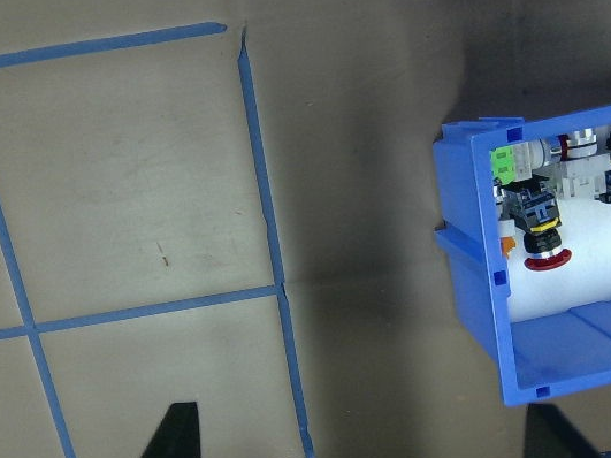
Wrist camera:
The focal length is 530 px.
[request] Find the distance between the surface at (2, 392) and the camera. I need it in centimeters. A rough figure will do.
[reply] The surface at (2, 392) sits about 52 cm away.
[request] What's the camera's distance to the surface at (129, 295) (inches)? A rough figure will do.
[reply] It's roughly 20 in from the lens.
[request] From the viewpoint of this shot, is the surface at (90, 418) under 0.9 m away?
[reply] yes
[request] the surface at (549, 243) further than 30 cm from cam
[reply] yes
